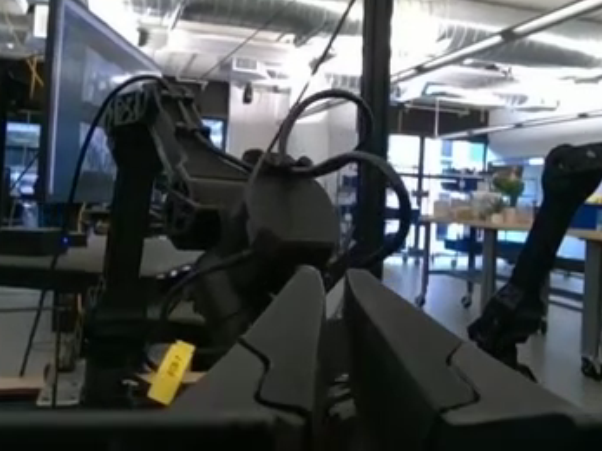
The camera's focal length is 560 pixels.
> Does the point at [40, 399] lie farther from the camera than the point at [37, 427]?
(A) Yes
(B) No
A
> Please report the distance between the lens and the point at [268, 238].
(A) 337 mm
(B) 576 mm
A
> nearer the camera? the point at [318, 11] or the point at [56, 56]
(A) the point at [56, 56]
(B) the point at [318, 11]
A
> Less than 10000 mm between the lens and the point at [448, 134]?
(A) Yes
(B) No
A
> Depth reading at the point at [91, 30]?
(A) 1223 mm
(B) 2208 mm
(C) 677 mm
(D) 375 mm
A
